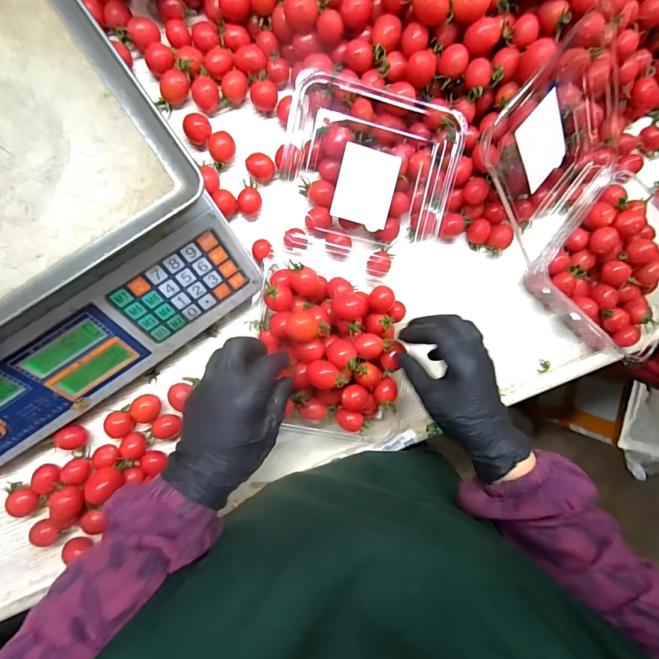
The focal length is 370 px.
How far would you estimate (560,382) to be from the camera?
45.5 cm

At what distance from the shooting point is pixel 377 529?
0.218 m

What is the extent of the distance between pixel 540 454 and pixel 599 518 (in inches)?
2.28

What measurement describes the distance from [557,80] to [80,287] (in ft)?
1.543

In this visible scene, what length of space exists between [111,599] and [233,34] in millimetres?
501

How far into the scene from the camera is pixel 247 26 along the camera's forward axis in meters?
0.388

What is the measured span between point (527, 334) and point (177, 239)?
423mm

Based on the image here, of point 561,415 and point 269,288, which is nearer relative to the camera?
point 269,288

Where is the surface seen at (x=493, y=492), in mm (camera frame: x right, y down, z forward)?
(137, 136, 308)

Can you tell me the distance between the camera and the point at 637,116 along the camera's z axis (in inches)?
18.46

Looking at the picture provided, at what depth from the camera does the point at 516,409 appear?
1.348 m

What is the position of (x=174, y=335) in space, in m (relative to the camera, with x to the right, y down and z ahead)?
(-0.156, 0.006, 0.368)

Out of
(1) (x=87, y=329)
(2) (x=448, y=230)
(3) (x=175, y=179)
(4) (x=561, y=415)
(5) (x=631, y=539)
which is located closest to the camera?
(3) (x=175, y=179)

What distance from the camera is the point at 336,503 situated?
10.34 inches

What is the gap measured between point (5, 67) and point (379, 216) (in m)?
0.322

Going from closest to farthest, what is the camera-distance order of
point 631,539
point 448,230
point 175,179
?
point 175,179 < point 448,230 < point 631,539

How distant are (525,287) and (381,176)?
0.763ft

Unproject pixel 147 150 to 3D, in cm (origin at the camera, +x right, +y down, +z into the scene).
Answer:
(-14.2, -14.0, 28.8)

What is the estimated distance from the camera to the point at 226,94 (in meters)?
0.386

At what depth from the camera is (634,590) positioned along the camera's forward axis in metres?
0.258

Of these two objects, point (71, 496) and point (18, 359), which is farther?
point (71, 496)

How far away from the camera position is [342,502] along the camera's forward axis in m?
0.265

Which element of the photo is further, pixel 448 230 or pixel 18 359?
pixel 448 230
